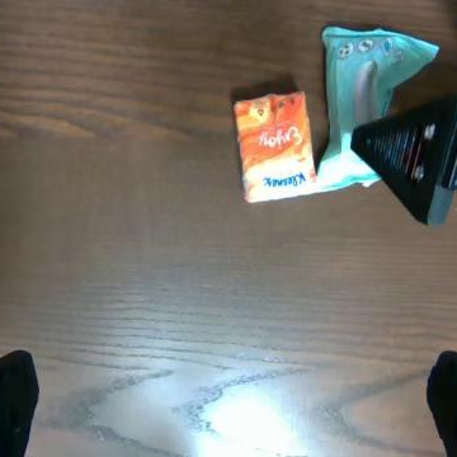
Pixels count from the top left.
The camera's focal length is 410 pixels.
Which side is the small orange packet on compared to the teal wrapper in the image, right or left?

left

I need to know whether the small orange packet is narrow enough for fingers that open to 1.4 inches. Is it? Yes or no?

no

